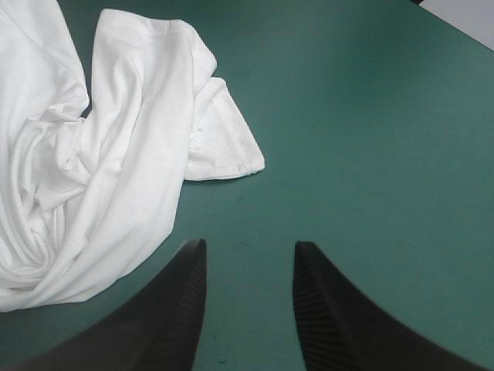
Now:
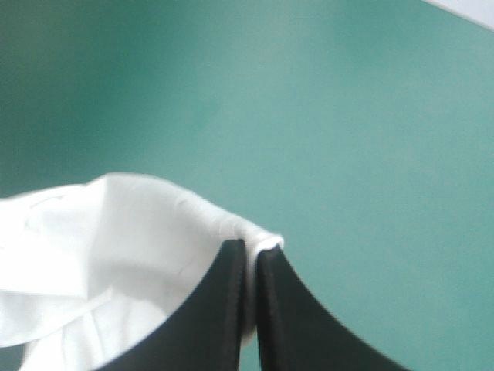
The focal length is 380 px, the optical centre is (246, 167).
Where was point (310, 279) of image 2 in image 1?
[319, 234]
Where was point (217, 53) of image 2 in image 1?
[252, 34]
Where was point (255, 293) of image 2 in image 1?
on the gripper
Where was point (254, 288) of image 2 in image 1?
on the gripper
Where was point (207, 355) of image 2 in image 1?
on the gripper
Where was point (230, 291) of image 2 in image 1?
on the gripper
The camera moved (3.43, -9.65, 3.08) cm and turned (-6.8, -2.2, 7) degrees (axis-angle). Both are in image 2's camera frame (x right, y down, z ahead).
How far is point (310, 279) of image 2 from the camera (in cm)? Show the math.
Match in image 1: (319, 234)
Lens distortion: small
Without the rotation = (319, 234) rotated by (6.8, 2.2, -7) degrees = (338, 179)
Disparity in y = 179 − 279 = -100 px
Pixels from centre = 179 − 167 = 12 px
Depth = (focal length × move down − pixels from centre × move ahead) ÷ disparity = (380 × (-9.65) − 12 × 3.08) ÷ (-100) = (-3667 − 36.96) ÷ (-100) = -3703.96 ÷ (-100) = 37.0 cm
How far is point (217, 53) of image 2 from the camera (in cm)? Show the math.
Match in image 1: (252, 34)
Lens distortion: small
Without the rotation = (252, 34) rotated by (6.8, 2.2, -7) degrees = (247, -20)
Disparity in y = -20 − 53 = -73 px
Pixels from centre = -20 − 167 = -187 px
Depth = (focal length × move down − pixels from centre × move ahead) ÷ disparity = (380 × (-9.65) − (-187) × 3.08) ÷ (-73) = (-3667 − (-575.96)) ÷ (-73) = -3091.04 ÷ (-73) = 42.3 cm
